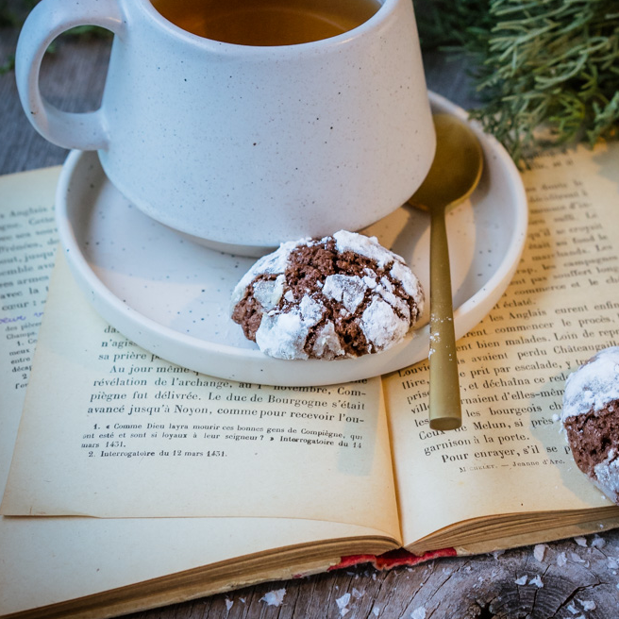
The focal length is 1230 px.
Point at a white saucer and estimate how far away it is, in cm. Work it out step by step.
Pixel: (204, 277)
Edges: (78, 281), (521, 255)
Span in pixels = sqrt((521 - 78)^2 + (281 - 255)^2) = 444 px
True span ≈ 14.0 cm
Distance = focal length * true span / span in pixels = 1230 * 14.0 / 444 = 38.8 cm
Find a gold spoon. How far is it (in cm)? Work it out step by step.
Pixel: (437, 203)
Edges: (439, 427), (450, 117)
Span in pixels = sqrt((450 - 439)^2 + (427 - 117)^2) = 310 px
True span ≈ 10.1 cm
Distance = focal length * true span / span in pixels = 1230 * 10.1 / 310 = 40.1 cm
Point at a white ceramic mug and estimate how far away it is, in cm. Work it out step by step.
Pixel: (246, 99)
Edges: (19, 54), (431, 123)
Span in pixels = sqrt((431 - 19)^2 + (123 - 54)^2) = 418 px
True span ≈ 12.0 cm
Distance = focal length * true span / span in pixels = 1230 * 12.0 / 418 = 35.3 cm
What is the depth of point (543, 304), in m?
0.396
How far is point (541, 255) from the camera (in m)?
0.412
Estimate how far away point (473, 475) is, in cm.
35.0
